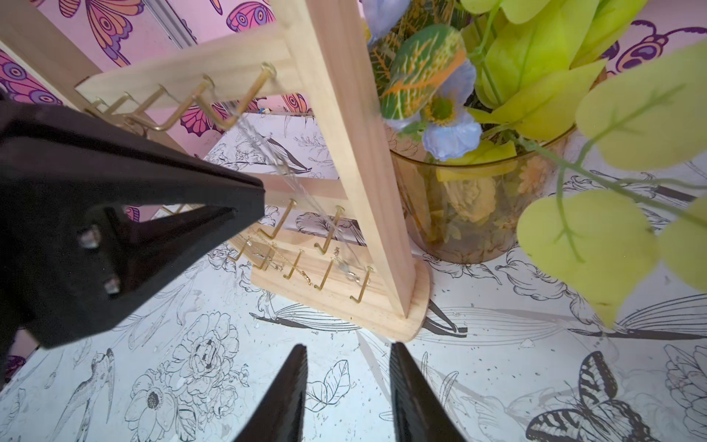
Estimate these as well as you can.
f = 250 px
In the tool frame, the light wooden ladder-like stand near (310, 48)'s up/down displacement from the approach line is ten centimetres up.
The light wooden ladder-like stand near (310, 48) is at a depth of eight centimetres.
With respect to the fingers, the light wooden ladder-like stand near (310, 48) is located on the left.
